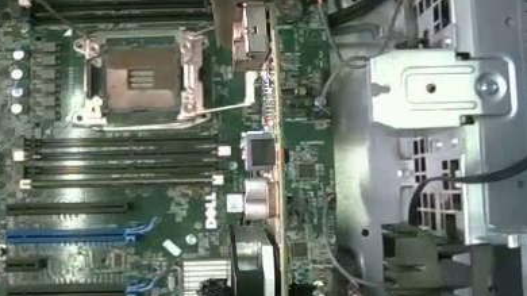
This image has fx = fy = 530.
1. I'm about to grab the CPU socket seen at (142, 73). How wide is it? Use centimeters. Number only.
8.8
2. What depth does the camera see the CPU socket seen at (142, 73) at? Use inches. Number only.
15.9
